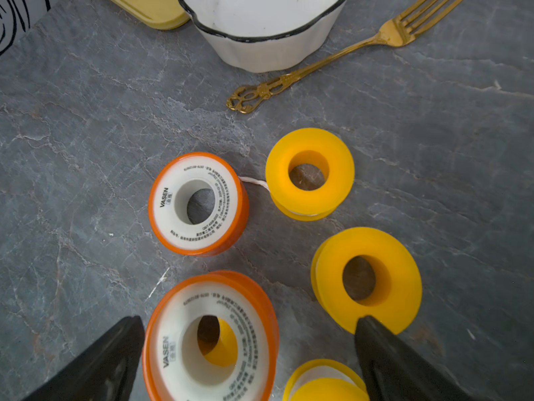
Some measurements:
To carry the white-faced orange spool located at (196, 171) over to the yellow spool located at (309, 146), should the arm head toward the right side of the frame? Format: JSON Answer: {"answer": "yes"}
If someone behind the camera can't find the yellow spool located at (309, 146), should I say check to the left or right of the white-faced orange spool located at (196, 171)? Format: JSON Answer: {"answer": "right"}
